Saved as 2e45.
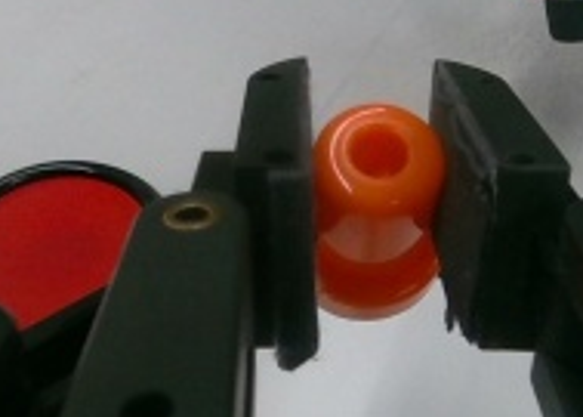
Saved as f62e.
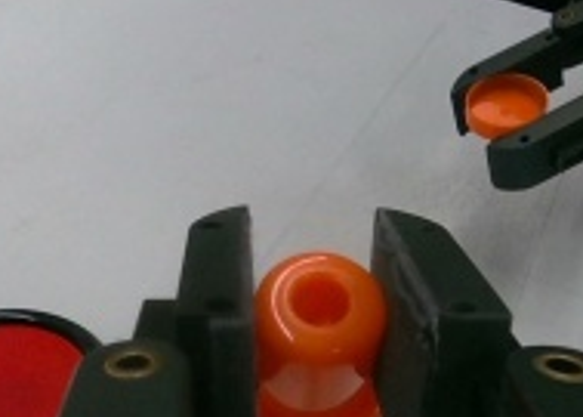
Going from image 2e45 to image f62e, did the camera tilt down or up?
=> Up.
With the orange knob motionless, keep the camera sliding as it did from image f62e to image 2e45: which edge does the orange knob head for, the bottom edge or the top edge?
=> The top edge.
